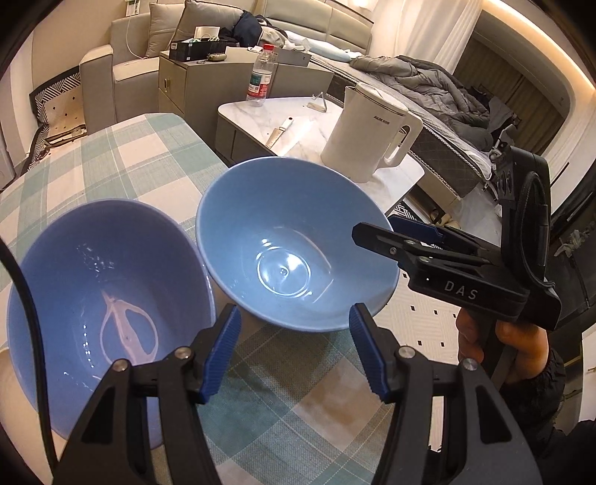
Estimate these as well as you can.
1. what's the real distance point 193,328 to point 228,106
70.3cm.
2. Estimate the distance between the camera and point 168,307.
15.3cm.
3. From the viewpoint of this shot, is point 314,122 under 30cm away?
No.
4. Less than 200cm from the camera: is that where point 465,155 is?
Yes.
5. Distance of point 193,328 from the lens?
12.9cm.
6. depth of point 441,217
121.6cm.
7. Say whether point 228,106 is located less than 30cm from the camera that shot this.
No.
8. Under 30cm from the camera, point 178,107?
No.
